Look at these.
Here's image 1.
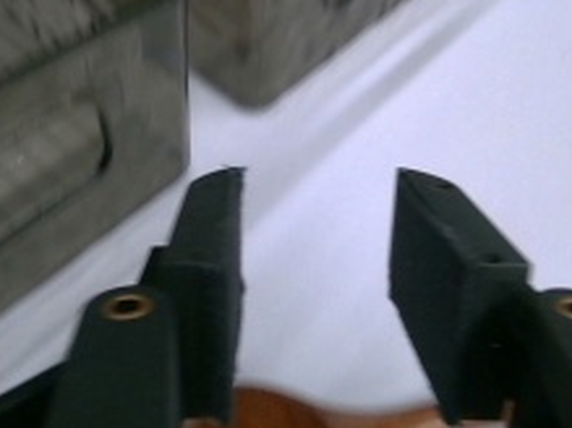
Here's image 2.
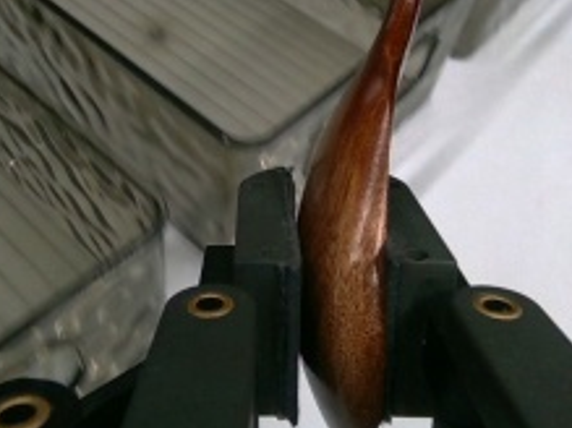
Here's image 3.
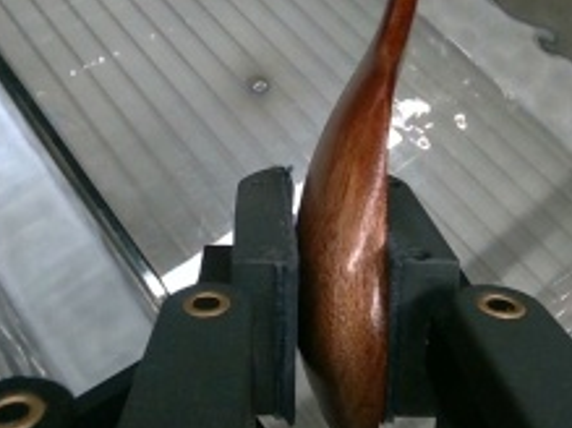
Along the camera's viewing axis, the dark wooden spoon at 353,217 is 83 mm out.
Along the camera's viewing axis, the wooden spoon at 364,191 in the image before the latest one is 85 mm out.
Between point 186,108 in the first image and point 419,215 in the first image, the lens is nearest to point 419,215 in the first image.
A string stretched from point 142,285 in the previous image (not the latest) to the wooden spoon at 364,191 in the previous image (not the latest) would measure 91 mm.
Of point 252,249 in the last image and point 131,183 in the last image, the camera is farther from point 131,183 in the last image.
